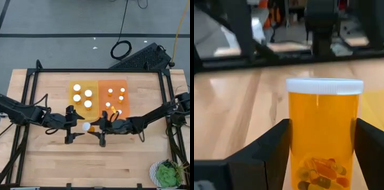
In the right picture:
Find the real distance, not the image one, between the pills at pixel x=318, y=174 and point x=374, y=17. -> ~3.7 inches
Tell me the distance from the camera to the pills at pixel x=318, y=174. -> ~3.5 inches
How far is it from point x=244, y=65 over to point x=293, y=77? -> ~5.9 inches
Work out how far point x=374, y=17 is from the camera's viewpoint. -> ~3.8 inches
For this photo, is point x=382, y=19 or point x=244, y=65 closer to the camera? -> point x=382, y=19
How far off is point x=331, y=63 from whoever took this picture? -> ~18.7 inches
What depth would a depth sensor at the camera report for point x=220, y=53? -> ~22.3 inches
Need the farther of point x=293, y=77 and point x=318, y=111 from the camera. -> point x=293, y=77
